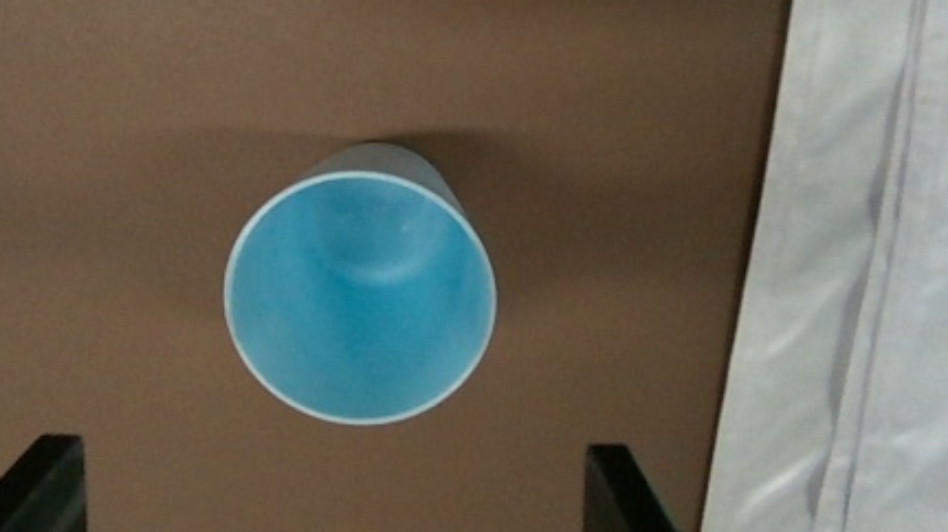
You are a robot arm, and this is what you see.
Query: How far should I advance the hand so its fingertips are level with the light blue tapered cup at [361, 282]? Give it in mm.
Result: 158 millimeters
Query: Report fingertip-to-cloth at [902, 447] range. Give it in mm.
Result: 270 millimeters
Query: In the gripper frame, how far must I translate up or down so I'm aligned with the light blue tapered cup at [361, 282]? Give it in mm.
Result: 3 millimeters up
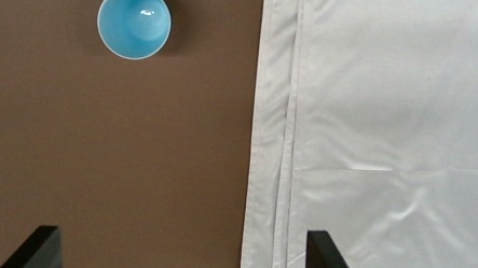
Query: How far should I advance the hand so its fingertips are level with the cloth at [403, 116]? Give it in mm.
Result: 362 millimeters
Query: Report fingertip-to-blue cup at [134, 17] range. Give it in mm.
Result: 386 millimeters
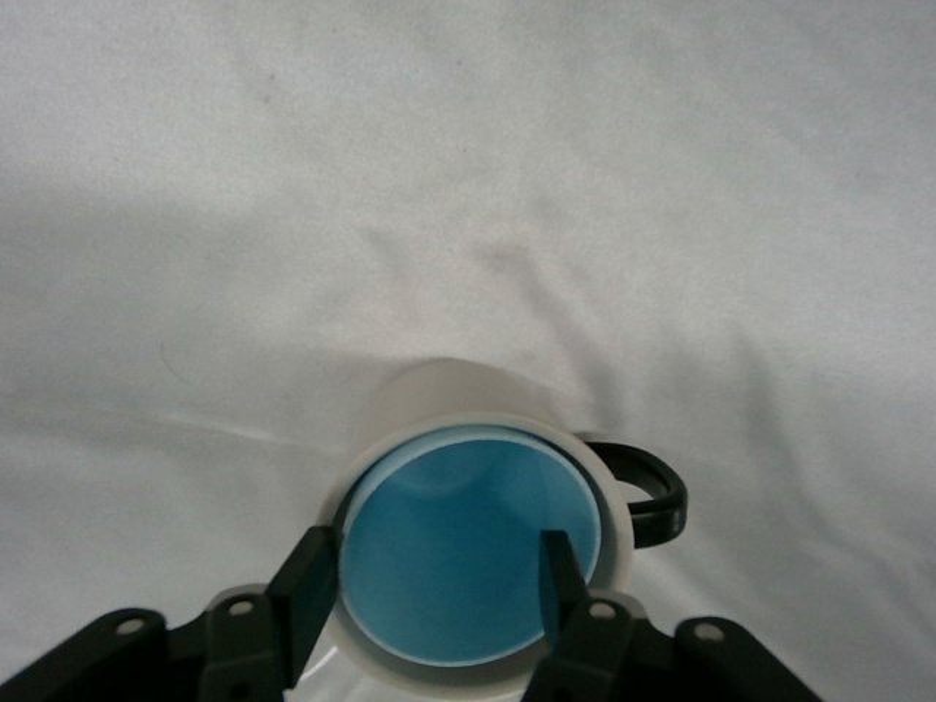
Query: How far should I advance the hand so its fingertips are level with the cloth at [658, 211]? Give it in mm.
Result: 77 millimeters
